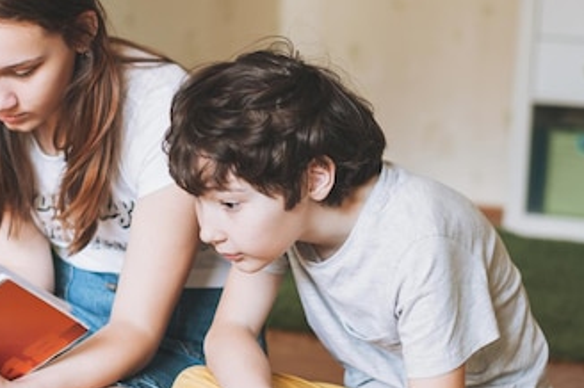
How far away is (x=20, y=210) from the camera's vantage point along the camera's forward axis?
173cm

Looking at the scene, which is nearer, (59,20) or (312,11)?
(59,20)

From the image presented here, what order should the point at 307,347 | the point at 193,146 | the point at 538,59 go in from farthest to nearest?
the point at 538,59
the point at 307,347
the point at 193,146

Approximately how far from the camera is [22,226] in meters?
1.75

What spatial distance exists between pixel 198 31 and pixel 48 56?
2755 mm

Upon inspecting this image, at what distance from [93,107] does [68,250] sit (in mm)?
215

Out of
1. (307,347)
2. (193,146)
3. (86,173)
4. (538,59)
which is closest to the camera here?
(193,146)

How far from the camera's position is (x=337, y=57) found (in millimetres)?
4708

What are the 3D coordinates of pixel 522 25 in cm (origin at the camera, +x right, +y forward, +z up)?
(67, 410, 49)

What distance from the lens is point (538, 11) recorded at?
13.3ft

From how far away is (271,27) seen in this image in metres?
4.77

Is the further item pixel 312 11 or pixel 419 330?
pixel 312 11

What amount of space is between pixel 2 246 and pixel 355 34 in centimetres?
306

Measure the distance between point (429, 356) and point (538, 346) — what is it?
10.8 inches

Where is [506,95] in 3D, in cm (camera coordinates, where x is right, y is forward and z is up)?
(69, 452, 32)

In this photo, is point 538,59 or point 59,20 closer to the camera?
point 59,20

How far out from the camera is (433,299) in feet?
4.64

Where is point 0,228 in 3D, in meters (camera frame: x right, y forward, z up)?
(-0.36, 1.75, -0.04)

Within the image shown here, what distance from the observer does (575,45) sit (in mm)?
4052

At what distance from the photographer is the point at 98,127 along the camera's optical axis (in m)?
1.64

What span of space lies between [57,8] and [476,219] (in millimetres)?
507

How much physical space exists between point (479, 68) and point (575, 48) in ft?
1.77

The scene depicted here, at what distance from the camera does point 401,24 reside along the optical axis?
464 centimetres
